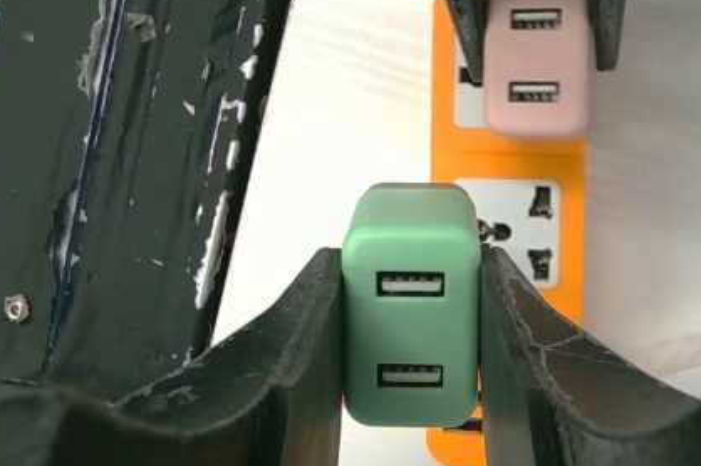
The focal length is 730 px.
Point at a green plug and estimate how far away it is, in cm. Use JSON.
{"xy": [410, 243], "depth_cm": 13.1}
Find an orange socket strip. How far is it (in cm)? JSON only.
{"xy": [473, 155], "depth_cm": 22.8}
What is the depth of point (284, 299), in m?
0.11
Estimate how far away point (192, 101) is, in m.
0.28
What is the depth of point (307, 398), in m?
0.09
